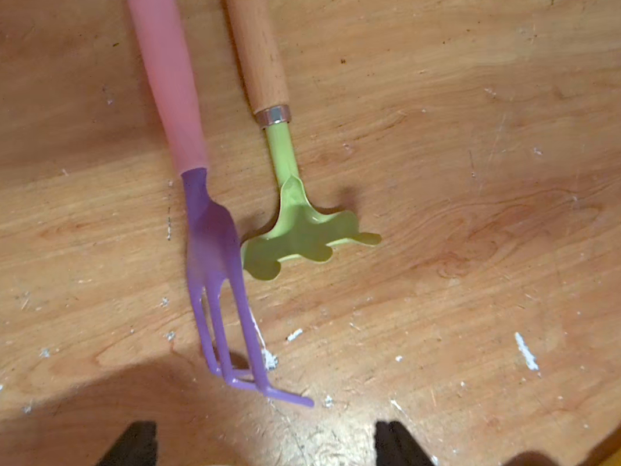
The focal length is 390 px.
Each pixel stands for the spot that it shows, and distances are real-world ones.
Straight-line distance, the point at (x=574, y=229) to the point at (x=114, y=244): 30.0 centimeters.
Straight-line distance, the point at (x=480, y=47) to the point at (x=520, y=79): 3.5 centimeters.
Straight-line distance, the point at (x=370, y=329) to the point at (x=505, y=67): 18.7 centimeters.
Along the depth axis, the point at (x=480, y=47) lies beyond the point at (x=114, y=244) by 7.1 centimeters.
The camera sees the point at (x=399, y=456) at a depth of 8.5 centimeters.
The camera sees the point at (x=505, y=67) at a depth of 27.9 centimeters.
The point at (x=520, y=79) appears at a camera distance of 28.2 centimeters.
